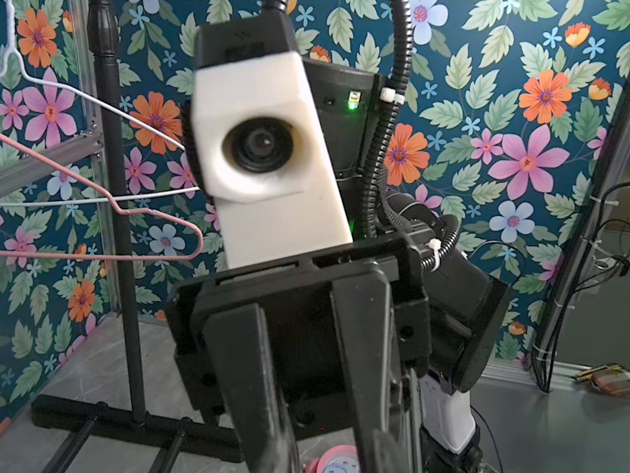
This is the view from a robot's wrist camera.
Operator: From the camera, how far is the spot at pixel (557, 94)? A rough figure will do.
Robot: Approximately 0.76 metres
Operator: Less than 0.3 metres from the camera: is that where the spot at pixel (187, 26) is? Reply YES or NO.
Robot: NO
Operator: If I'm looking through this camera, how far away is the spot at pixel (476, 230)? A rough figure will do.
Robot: Approximately 0.90 metres
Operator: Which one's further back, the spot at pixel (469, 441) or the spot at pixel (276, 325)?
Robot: The spot at pixel (469, 441)
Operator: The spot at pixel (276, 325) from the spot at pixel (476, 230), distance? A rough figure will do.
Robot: Approximately 0.83 metres
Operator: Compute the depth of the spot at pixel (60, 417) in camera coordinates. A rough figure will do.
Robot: Approximately 0.78 metres
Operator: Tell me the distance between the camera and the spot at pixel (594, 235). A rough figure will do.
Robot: Approximately 0.83 metres
